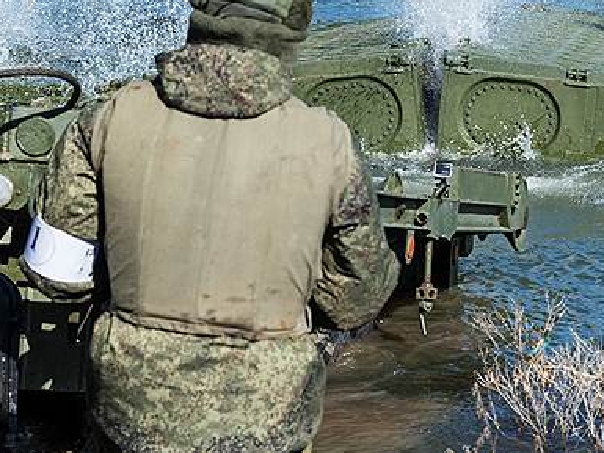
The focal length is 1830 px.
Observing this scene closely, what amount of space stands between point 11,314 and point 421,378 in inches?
148

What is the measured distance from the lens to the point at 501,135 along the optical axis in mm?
13176

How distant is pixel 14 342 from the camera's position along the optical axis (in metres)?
5.18

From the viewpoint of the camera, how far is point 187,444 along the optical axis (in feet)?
12.4

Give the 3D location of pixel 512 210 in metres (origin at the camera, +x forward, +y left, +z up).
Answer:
(7.75, -0.89, 0.07)

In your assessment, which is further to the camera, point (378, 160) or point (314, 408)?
point (378, 160)

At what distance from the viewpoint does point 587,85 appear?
13.3 m

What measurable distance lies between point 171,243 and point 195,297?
0.12 m

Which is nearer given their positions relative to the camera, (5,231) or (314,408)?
(314,408)

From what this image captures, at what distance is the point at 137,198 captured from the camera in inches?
150

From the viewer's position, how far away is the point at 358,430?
7770 millimetres

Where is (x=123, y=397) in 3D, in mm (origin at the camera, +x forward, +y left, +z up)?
(3831, 368, -354)

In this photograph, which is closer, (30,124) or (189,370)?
(189,370)

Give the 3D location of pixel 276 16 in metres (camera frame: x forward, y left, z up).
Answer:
(3.86, 0.05, 0.44)

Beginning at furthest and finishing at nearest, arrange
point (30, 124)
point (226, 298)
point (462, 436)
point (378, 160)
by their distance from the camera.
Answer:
point (378, 160) → point (462, 436) → point (30, 124) → point (226, 298)

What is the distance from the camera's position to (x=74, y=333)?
6249 millimetres

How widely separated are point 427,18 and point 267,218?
1176 cm

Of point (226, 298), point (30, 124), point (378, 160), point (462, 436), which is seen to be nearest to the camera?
point (226, 298)

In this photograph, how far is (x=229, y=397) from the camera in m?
3.79

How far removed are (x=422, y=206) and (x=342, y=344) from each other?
1620mm

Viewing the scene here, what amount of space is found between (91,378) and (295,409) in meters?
0.45

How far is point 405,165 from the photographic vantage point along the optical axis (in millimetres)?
13235

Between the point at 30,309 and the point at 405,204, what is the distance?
1699 millimetres
